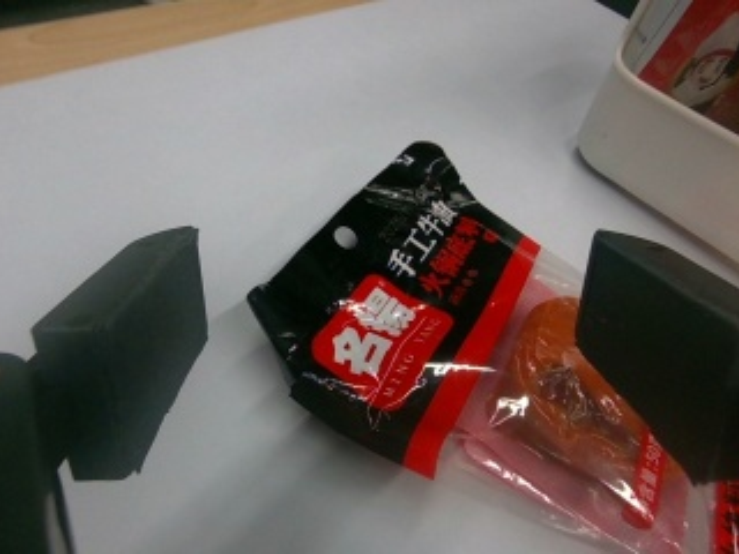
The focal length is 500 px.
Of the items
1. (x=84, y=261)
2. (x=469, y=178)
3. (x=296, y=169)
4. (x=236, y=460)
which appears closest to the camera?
(x=236, y=460)

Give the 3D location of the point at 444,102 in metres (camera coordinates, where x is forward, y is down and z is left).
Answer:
(0.263, -0.091, -0.039)

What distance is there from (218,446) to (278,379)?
0.082 ft

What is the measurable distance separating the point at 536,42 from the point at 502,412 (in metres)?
0.29

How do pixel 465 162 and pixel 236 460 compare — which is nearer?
pixel 236 460

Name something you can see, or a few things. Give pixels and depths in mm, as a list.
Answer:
- small black-and-red snack packet (426, 347): 149 mm
- cream tray (705, 174): 210 mm

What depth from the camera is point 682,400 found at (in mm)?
78

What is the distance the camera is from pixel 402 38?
0.30 meters

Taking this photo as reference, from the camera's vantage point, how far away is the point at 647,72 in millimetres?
212

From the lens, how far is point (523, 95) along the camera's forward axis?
0.29 metres

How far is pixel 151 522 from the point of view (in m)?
0.12

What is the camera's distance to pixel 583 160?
25.9cm

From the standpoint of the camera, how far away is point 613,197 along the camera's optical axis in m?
0.24

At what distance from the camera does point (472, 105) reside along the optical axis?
10.57 inches

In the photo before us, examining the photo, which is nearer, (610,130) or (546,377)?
(546,377)

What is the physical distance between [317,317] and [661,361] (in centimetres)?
9.1

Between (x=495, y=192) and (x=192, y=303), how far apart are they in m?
0.17

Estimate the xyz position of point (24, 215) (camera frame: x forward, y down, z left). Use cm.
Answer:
(16.1, -2.0, 11.3)
